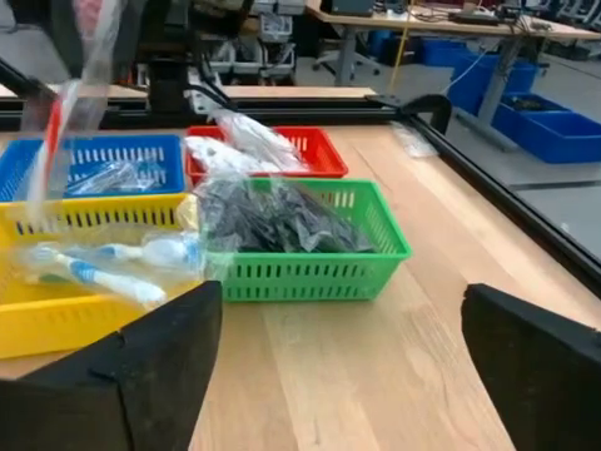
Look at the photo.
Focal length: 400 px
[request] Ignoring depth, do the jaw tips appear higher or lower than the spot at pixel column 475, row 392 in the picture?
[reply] Higher
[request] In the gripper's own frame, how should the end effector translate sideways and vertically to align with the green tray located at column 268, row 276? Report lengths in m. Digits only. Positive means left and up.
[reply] 0.034, -0.079
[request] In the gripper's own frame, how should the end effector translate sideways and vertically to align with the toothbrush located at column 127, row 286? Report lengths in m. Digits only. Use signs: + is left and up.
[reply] 0.114, -0.061
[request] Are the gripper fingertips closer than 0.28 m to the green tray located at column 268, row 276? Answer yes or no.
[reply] Yes
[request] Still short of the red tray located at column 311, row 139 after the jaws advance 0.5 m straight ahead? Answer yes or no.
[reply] No
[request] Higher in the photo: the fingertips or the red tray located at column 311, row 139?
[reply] The red tray located at column 311, row 139
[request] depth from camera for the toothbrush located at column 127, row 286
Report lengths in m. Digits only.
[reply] 0.239
